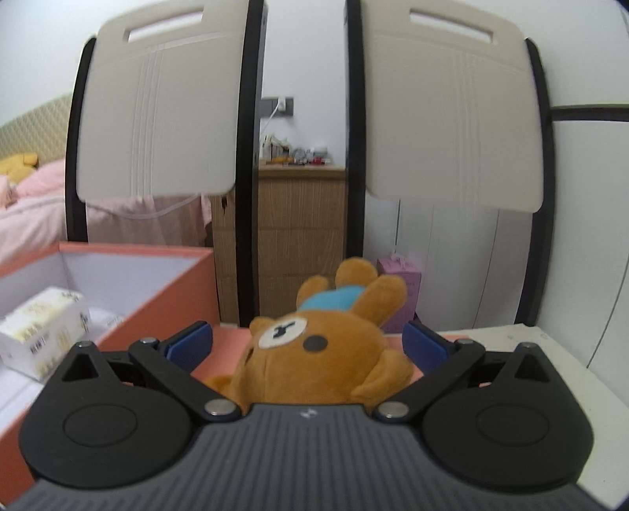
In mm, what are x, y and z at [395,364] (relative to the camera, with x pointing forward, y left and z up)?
(138, -46, -57)

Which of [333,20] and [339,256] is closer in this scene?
[339,256]

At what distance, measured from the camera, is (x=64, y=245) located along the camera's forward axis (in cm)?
35.7

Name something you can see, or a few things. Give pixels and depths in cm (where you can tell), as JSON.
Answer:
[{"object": "bear plush", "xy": [318, 349], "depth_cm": 15.5}, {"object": "tabletop", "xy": [580, 377]}]

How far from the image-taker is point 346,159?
352mm

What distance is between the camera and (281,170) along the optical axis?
0.774 metres

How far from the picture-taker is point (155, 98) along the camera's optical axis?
1.095ft

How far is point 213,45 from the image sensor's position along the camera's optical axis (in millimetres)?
315

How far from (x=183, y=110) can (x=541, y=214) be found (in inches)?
21.51

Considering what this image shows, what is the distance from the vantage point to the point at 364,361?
0.483 ft

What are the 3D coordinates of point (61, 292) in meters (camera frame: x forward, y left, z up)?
(0.299, 0.337, -0.054)

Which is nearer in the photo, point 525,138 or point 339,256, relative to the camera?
point 525,138

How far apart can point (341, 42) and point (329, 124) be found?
0.393 metres

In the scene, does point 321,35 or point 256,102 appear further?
point 321,35

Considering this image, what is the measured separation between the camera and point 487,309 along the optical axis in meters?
0.558

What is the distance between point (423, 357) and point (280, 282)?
0.783 meters

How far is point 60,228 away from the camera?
37.3 centimetres

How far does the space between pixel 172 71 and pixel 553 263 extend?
64.6 centimetres
